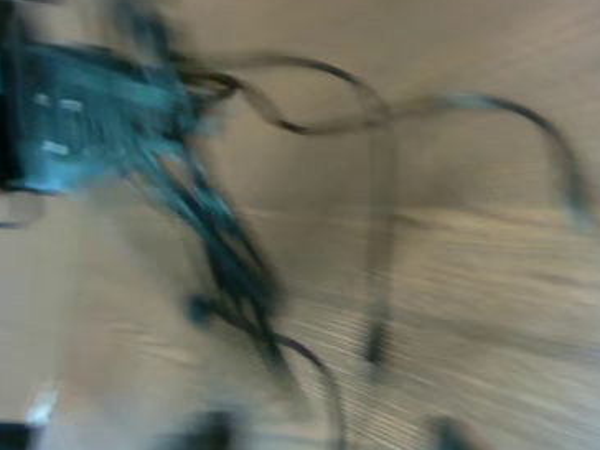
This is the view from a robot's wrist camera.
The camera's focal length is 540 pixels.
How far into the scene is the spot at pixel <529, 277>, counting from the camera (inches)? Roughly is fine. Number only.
12
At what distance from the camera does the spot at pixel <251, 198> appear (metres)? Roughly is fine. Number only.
0.56
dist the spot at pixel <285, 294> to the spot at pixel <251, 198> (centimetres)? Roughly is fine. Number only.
13
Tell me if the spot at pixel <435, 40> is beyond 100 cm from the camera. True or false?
false
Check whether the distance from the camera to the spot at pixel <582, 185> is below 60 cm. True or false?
true
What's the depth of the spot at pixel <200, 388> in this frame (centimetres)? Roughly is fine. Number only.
54
